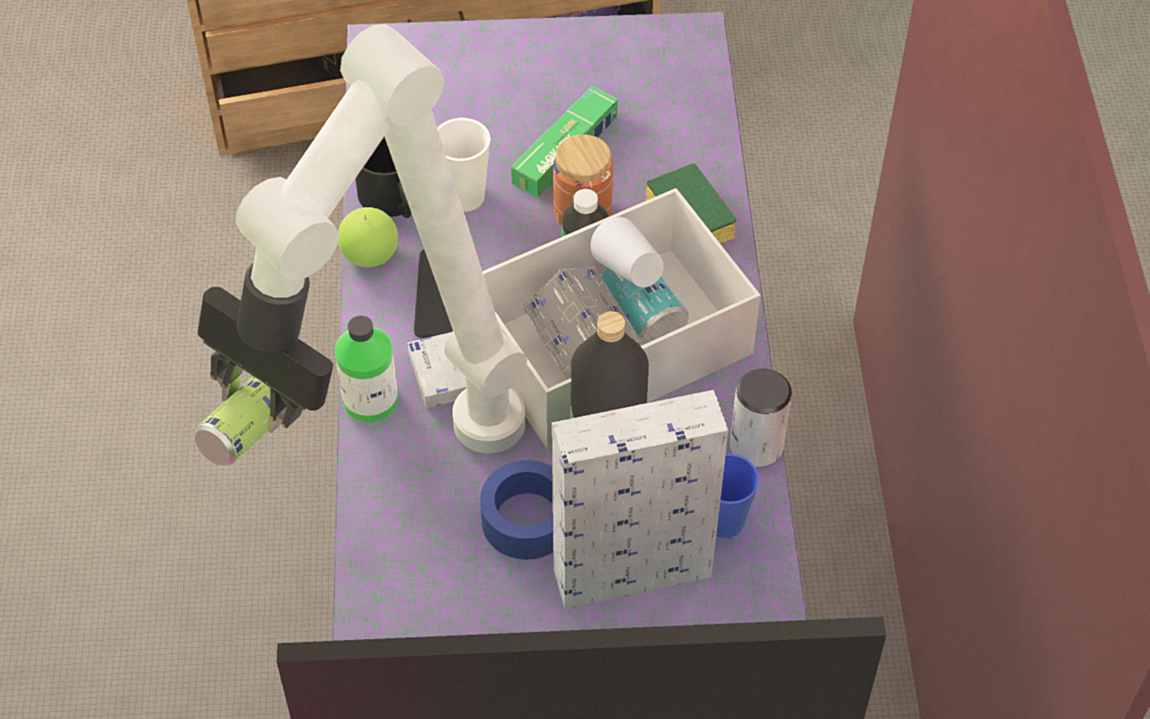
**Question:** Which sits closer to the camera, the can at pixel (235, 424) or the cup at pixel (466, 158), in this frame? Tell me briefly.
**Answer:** Looks like the can.

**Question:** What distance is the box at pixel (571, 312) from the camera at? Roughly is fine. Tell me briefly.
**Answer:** Looks like 2.4m.

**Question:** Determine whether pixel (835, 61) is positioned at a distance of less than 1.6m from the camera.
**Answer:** no

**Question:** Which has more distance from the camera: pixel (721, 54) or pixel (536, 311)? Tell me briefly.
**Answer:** It would be pixel (721, 54).

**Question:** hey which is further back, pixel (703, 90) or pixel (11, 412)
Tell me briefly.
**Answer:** Pixel (11, 412) is further.

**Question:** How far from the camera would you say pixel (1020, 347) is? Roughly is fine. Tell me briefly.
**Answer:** 2.4m.

